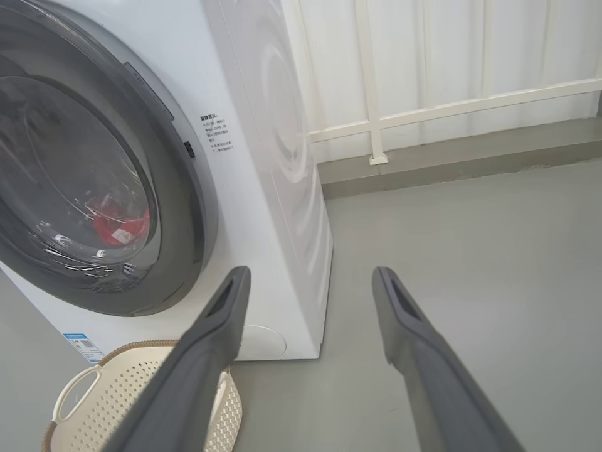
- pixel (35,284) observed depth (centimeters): 56
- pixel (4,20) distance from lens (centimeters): 33
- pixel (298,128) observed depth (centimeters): 70
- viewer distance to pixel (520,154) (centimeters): 111
